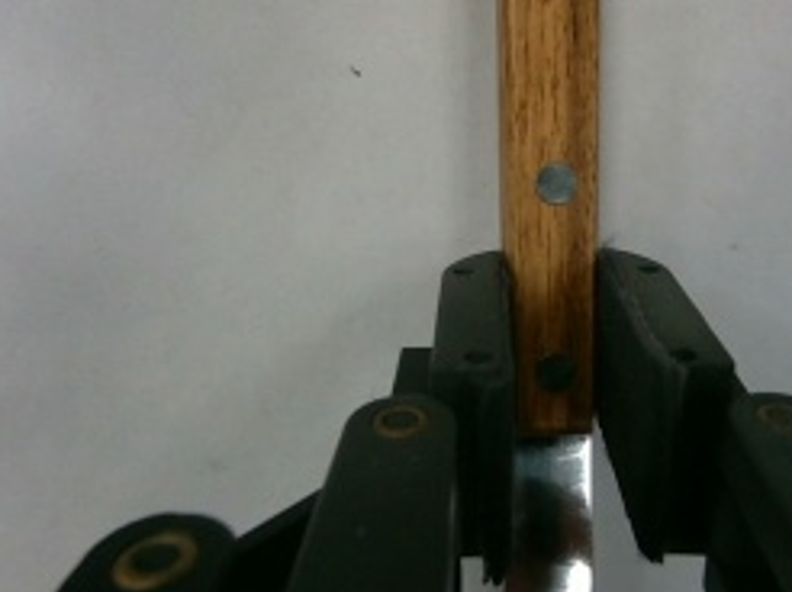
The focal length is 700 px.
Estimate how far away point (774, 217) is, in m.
0.112
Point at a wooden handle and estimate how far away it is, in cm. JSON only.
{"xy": [555, 127], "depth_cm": 8.6}
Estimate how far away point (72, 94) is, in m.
0.112
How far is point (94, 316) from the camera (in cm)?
11.1
